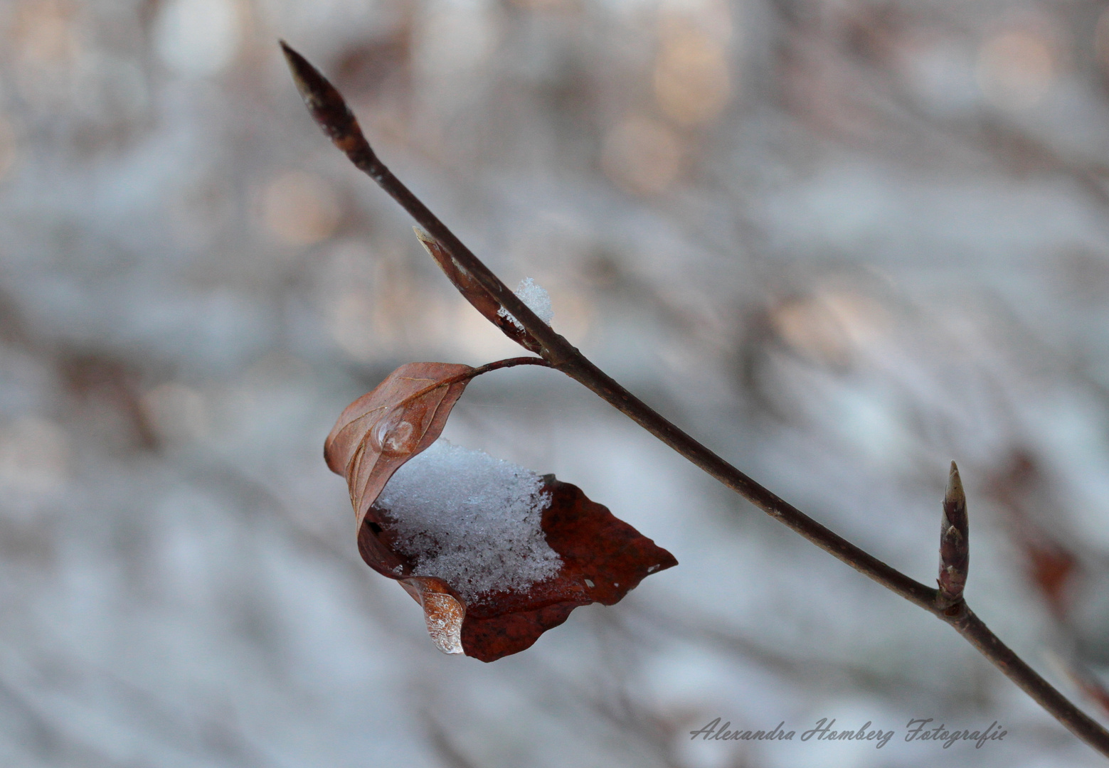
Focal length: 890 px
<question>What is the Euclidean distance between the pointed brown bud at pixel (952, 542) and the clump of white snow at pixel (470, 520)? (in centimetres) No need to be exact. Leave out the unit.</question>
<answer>6</answer>
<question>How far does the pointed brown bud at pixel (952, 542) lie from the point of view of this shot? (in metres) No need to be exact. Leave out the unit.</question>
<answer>0.11</answer>
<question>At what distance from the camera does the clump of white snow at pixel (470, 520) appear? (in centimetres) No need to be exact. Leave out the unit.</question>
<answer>12</answer>
